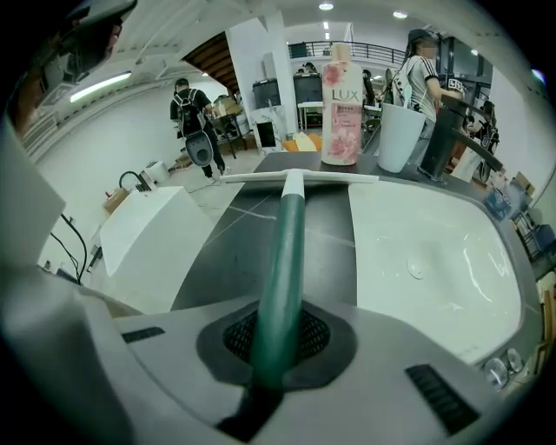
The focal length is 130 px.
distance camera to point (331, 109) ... 160 millimetres.
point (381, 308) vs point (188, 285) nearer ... Point (381, 308).
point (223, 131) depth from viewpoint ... 2110 millimetres.
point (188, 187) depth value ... 2093 millimetres.
